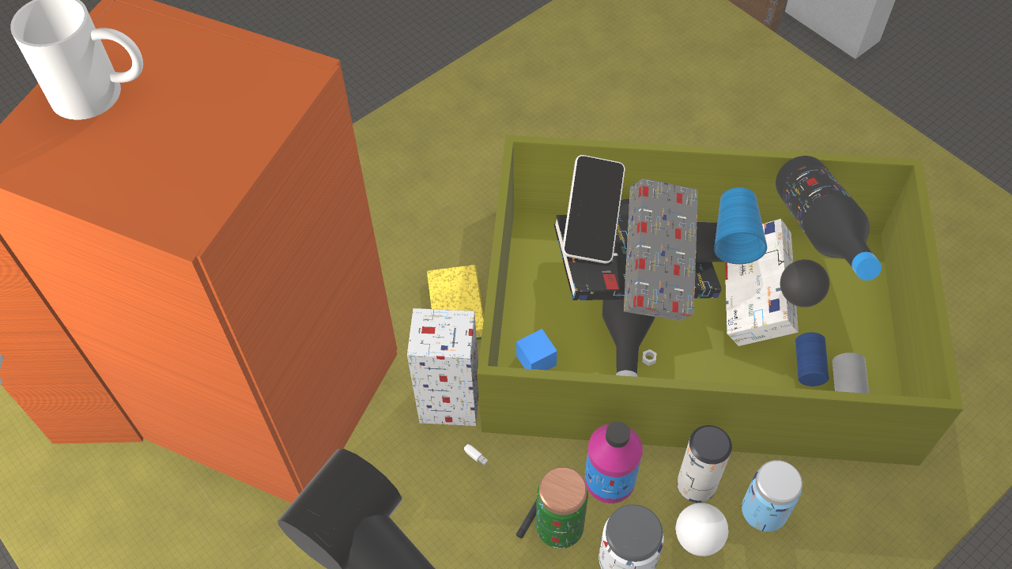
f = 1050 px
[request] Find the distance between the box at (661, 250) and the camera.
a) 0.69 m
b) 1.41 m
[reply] b)
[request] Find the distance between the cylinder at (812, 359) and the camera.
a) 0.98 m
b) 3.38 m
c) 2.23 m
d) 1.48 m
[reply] d)
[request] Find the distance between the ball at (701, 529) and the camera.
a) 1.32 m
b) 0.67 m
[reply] a)
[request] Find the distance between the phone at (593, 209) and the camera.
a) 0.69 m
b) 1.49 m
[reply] b)
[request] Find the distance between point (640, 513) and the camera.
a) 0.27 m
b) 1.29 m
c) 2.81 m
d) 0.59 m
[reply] b)
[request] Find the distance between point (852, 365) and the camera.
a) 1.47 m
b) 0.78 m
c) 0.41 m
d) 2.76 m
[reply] a)
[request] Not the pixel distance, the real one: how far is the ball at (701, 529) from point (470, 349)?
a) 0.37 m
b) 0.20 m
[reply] a)
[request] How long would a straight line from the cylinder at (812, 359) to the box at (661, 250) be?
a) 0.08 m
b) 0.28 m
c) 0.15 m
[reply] b)
